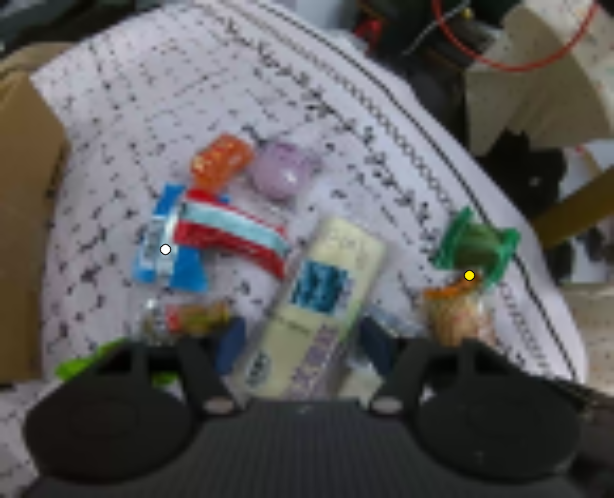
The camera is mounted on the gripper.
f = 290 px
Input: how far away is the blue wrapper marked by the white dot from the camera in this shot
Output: 14.1 cm
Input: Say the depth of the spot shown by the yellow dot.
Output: 17.3 cm
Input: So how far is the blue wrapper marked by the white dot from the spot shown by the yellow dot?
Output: 19.3 cm
